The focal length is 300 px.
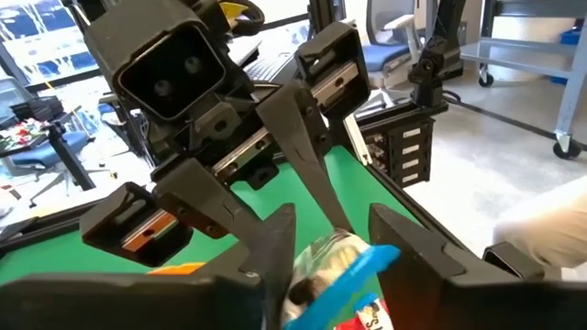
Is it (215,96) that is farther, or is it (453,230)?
(453,230)

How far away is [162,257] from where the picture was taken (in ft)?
0.572

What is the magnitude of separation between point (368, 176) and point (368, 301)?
0.902ft

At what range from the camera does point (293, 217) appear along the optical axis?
0.316 ft

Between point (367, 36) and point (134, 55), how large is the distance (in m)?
2.910

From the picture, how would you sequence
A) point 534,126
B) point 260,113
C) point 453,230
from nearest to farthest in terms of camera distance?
point 260,113
point 453,230
point 534,126

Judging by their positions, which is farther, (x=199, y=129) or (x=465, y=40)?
(x=465, y=40)

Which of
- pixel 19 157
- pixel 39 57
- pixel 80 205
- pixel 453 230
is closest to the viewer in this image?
pixel 80 205

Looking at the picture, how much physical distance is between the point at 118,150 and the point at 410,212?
134.11 inches

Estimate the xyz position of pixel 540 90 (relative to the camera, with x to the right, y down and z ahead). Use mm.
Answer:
(1996, -636, 2399)

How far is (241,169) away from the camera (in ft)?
0.571

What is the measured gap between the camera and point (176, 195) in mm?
143

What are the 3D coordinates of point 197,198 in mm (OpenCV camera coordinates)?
(-48, 15, 143)

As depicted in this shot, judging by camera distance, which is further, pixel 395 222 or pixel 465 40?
pixel 465 40

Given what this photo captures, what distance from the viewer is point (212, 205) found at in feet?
0.470

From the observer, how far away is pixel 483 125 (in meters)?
2.173

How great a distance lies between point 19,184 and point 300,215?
3.084m

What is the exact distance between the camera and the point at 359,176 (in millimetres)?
561

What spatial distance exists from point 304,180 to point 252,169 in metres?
0.048

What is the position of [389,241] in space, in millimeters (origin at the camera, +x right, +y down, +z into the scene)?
(26, 21, 83)

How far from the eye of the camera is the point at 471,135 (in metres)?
2.104

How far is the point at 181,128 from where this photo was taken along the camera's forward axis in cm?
15.8

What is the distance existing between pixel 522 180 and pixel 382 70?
1.295m
